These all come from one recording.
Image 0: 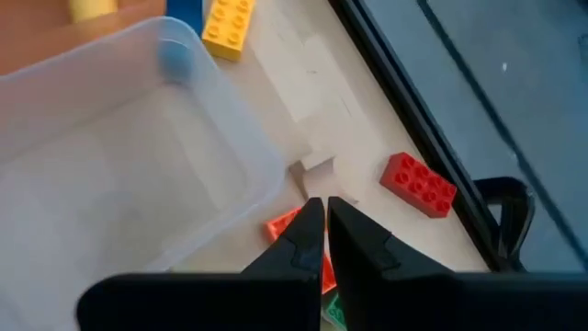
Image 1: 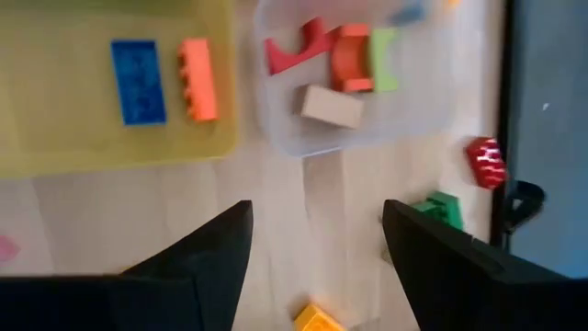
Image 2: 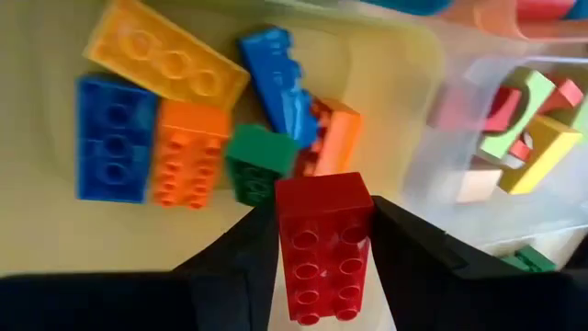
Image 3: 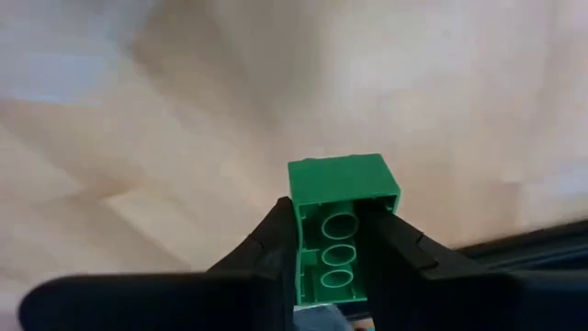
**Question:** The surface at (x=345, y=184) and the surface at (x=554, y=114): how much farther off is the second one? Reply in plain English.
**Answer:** Compared with the surface at (x=345, y=184), the surface at (x=554, y=114) is farther from the lens by 8.5 centimetres.

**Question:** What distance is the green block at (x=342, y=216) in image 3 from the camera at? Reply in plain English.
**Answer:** Measured from the camera, the green block at (x=342, y=216) in image 3 is 10.1 centimetres away.

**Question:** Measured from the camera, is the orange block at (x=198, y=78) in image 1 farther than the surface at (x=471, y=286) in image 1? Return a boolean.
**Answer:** true

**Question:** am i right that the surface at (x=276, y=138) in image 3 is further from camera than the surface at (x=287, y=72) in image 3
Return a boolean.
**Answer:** true

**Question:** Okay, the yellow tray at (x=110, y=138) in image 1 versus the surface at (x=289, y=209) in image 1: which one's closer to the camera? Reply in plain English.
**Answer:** Measured from the camera, the closer of the yellow tray at (x=110, y=138) in image 1 and the surface at (x=289, y=209) in image 1 is the yellow tray at (x=110, y=138) in image 1.

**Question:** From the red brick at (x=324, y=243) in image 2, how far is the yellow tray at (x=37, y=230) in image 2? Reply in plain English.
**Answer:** Going straight from the red brick at (x=324, y=243) in image 2 to the yellow tray at (x=37, y=230) in image 2 covers 15.0 centimetres.

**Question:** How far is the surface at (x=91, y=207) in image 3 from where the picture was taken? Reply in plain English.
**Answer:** The depth of the surface at (x=91, y=207) in image 3 is 21.9 centimetres.

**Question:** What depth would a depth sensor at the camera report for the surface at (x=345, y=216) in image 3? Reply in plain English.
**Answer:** The estimated depth of the surface at (x=345, y=216) in image 3 from the camera is 10.1 centimetres.

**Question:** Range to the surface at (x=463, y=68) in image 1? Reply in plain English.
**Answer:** The surface at (x=463, y=68) in image 1 lies at roughly 36.8 centimetres from the camera.

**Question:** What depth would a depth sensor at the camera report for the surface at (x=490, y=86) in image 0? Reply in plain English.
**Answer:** Along the camera's viewing axis, the surface at (x=490, y=86) in image 0 is 156.8 centimetres out.

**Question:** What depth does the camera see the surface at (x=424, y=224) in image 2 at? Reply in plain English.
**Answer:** From where the picture was taken, the surface at (x=424, y=224) in image 2 is about 8.2 centimetres away.

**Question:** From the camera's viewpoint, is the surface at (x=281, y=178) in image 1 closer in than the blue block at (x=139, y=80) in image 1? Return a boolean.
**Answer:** false

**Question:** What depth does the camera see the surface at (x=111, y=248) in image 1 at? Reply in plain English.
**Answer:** The distance between the lens and the surface at (x=111, y=248) in image 1 is 26.7 centimetres.

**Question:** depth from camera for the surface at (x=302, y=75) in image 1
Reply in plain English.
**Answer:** The surface at (x=302, y=75) in image 1 sits 30.1 centimetres from the camera.

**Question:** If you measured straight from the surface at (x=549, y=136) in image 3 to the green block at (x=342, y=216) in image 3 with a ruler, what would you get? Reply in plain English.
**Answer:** The distance separating the surface at (x=549, y=136) in image 3 and the green block at (x=342, y=216) in image 3 is roughly 17.8 centimetres.

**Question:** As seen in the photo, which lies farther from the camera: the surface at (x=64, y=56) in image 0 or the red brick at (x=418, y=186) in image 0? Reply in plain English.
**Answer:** Between the surface at (x=64, y=56) in image 0 and the red brick at (x=418, y=186) in image 0, the object deeper in the scene is the red brick at (x=418, y=186) in image 0.

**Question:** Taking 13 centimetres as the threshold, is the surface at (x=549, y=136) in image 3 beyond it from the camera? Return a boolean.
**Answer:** true

